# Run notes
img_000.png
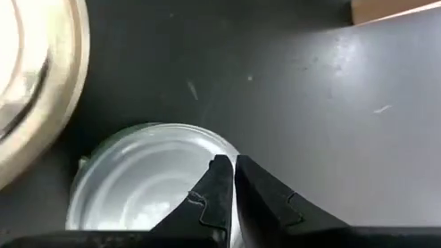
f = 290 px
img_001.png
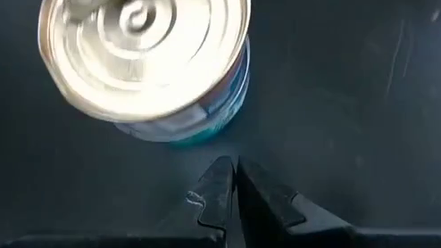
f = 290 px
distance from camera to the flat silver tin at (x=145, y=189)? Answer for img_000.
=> 144 mm
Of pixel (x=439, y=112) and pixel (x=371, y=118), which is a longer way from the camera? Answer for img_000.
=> pixel (x=439, y=112)
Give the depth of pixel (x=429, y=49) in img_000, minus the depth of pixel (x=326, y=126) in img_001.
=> 103 mm
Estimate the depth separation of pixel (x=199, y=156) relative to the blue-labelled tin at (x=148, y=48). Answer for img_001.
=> 66 mm
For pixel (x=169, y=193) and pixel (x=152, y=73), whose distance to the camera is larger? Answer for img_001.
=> pixel (x=169, y=193)
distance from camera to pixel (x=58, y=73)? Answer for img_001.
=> 110 mm
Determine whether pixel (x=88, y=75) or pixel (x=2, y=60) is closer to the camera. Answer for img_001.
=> pixel (x=88, y=75)
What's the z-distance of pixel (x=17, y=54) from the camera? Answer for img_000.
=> 120 mm
